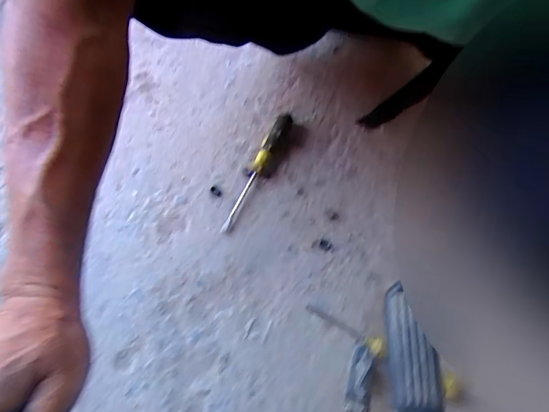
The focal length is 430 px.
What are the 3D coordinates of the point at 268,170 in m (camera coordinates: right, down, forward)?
(-0.009, -0.050, 0.613)

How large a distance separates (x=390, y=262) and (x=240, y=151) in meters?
0.265

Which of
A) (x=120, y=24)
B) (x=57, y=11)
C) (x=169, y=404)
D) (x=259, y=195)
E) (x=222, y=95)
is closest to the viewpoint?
(x=57, y=11)

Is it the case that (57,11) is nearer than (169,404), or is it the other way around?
(57,11)

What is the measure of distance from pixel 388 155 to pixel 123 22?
407 millimetres

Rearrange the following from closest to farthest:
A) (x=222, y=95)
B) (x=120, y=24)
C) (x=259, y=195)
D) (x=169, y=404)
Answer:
(x=120, y=24) → (x=169, y=404) → (x=259, y=195) → (x=222, y=95)

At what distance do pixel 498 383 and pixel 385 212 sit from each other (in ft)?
0.843

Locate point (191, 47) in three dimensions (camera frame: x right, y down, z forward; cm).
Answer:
(-13.3, -25.4, 69.1)

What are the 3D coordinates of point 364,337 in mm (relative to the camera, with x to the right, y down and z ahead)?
(115, 168, 549)

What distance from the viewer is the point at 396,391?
0.310 m

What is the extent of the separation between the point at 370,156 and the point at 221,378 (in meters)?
0.364

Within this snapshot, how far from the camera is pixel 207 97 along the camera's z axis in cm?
66.6

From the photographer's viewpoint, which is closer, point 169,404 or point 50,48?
point 50,48

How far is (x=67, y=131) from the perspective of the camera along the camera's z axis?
0.989 ft

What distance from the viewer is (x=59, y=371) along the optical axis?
25.6 centimetres

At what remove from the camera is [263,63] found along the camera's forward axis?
0.682 meters

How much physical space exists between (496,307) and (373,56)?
404 mm

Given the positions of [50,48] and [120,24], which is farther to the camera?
[120,24]

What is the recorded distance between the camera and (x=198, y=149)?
635 millimetres

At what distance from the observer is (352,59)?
0.675 metres

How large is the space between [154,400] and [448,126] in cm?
53.3

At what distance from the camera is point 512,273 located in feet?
1.949

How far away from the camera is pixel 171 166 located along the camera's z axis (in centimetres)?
63.0
